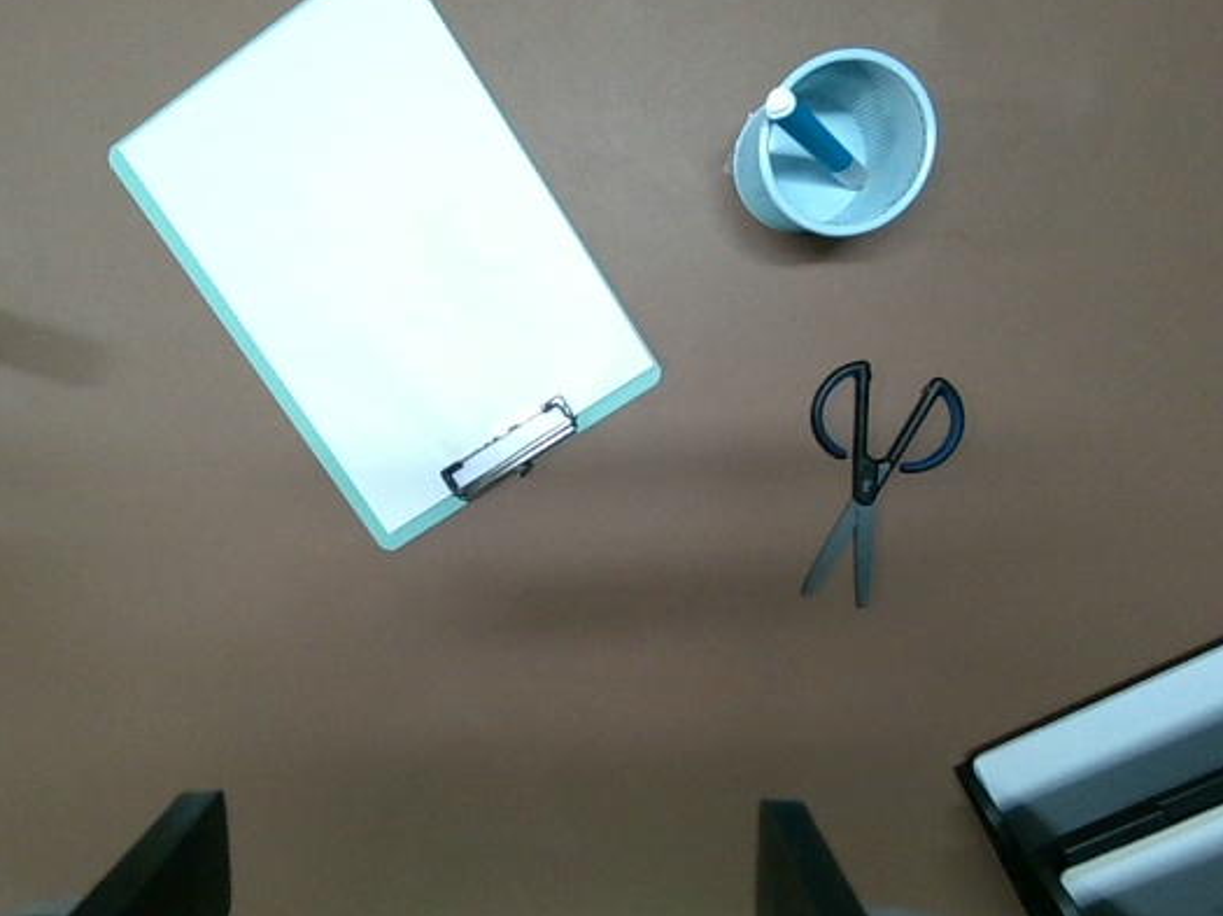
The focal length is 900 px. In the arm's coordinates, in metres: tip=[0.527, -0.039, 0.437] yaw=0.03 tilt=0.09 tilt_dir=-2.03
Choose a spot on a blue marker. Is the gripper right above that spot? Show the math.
Blue marker: pixel (816, 136)
Where the gripper would land: (566, 452)
Gap right in the picture: about 0.135 m
Gap up in the picture: about 0.181 m
Picture right, in the arm's axes = (cos(yaw), sin(yaw)) = (cos(0.03), sin(0.03)) = (1.000, 0.030)
Picture up, in the arm's axes = (-sin(yaw), cos(yaw)) = (-0.030, 1.000)
Move = gap right * picture right + gap up * picture up = 0.135 * (1.000, 0.030) + 0.181 * (-0.030, 1.000) = (0.130, 0.185) m
Goal = tip + move = (0.527, -0.039) + (0.130, 0.185) = (0.657, 0.146) m
Length of the move = sqrt(0.130^2 + 0.185^2) = 0.226 m
Lined up (within 0.02 m)? 0.226 >= 0.02, so no
